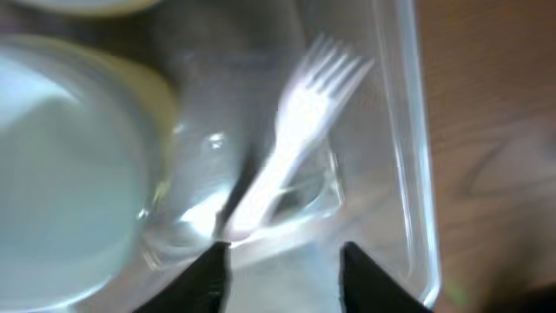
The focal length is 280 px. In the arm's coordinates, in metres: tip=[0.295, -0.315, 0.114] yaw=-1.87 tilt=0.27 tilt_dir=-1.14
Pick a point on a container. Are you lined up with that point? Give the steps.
Container: pixel (408, 156)
Going straight down, the gripper lands at: (246, 158)
Offset right in the picture ≈ 0.132 m
Offset up in the picture ≈ -0.005 m
Picture right, in the arm's axes = (cos(yaw), sin(yaw)) = (cos(-1.87), sin(-1.87)) = (-0.295, -0.956)
Picture up, in the arm's axes = (-sin(yaw), cos(yaw)) = (0.956, -0.295)
Move = offset right × picture right + offset up × picture up = 0.132 × (-0.295, -0.956) + (-0.005) × (0.956, -0.295) = (-0.044, -0.125) m
Target = tip + move = (0.295, -0.315) + (-0.044, -0.125) = (0.251, -0.440) m
Distance to move = √((-0.044)² + (-0.125)²) = 0.133 m
Lined up (within 0.02 m)? 0.133 ≥ 0.02, so no
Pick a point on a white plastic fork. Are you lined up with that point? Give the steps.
White plastic fork: pixel (295, 138)
Going straight down, the gripper lands at: (246, 158)
Offset right in the picture ≈ 0.036 m
Offset up in the picture ≈ 0.013 m
Picture right, in the arm's axes = (cos(yaw), sin(yaw)) = (cos(-1.87), sin(-1.87)) = (-0.295, -0.956)
Picture up, in the arm's axes = (-sin(yaw), cos(yaw)) = (0.956, -0.295)
Move = offset right × picture right + offset up × picture up = 0.036 × (-0.295, -0.956) + 0.013 × (0.956, -0.295) = (0.002, -0.038) m
Target = tip + move = (0.295, -0.315) + (0.002, -0.038) = (0.297, -0.353) m
Distance to move = √(0.002² + (-0.038)²) = 0.038 m
Lined up (within 0.02 m)? 0.038 ≥ 0.02, so no
